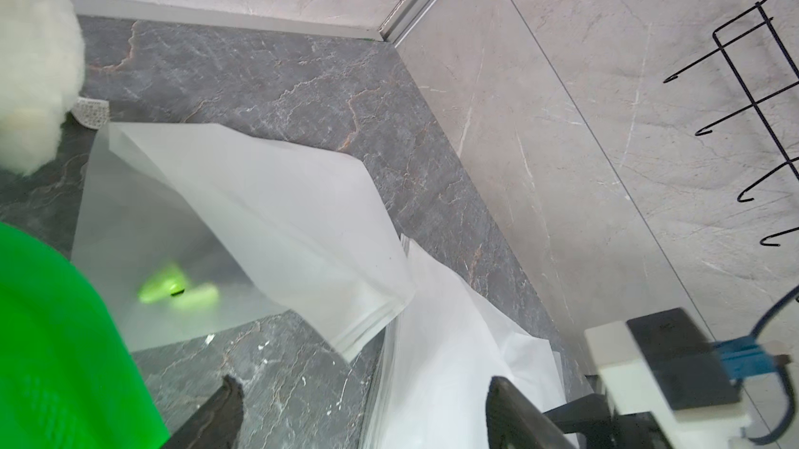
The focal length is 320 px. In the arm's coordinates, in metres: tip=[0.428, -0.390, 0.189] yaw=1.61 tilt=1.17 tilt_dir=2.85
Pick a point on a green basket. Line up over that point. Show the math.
Green basket: pixel (36, 424)
Spot straight below the gripper: (210, 427)
Error right in the picture ~ -0.084 m
Error up in the picture ~ -0.001 m
Picture right, in the arm's axes = (cos(yaw), sin(yaw)) = (cos(1.61), sin(1.61)) = (-0.039, 0.999)
Picture up, in the arm's axes = (-sin(yaw), cos(yaw)) = (-0.999, -0.039)
Move = error right * picture right + error up * picture up = -0.084 * (-0.039, 0.999) + (-0.001) * (-0.999, -0.039) = (0.004, -0.084) m
Target = tip + move = (0.428, -0.390) + (0.004, -0.084) = (0.432, -0.474) m
Distance to move = sqrt(0.004**2 + (-0.084)**2) = 0.084 m
Lined up before the move (within 0.02 m)? 0.084 >= 0.02, so no
